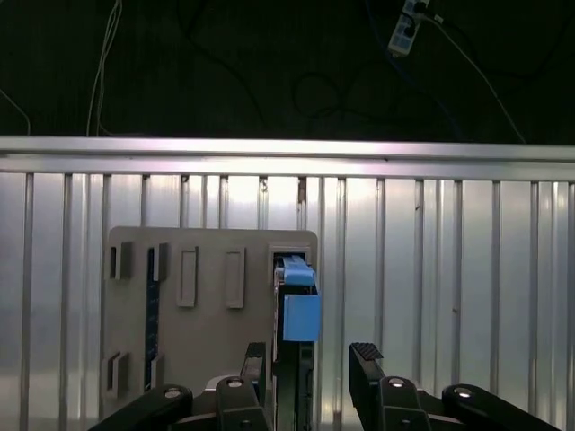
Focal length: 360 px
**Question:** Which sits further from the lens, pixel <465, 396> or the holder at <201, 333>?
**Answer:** the holder at <201, 333>

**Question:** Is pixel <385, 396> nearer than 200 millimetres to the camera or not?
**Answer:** yep

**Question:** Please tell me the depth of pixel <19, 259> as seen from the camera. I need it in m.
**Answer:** 0.359 metres

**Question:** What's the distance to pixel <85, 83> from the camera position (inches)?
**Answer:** 47.5 inches

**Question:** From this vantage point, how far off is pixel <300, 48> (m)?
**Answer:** 1.199 metres

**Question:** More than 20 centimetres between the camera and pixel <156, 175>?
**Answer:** yep

